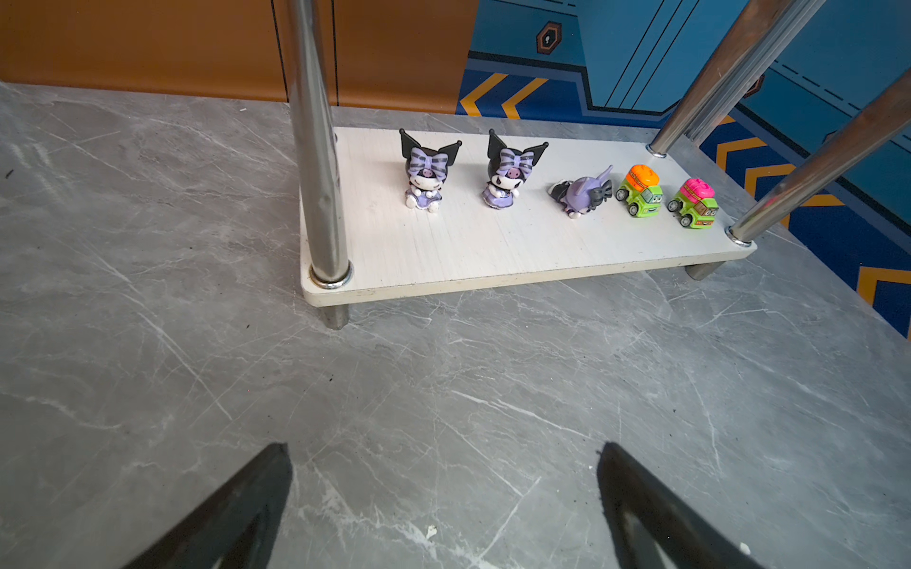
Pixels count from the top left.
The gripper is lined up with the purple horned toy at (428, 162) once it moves 1.4 cm to the left and 5.0 cm up.
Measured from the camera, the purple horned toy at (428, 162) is 25.8 cm away.
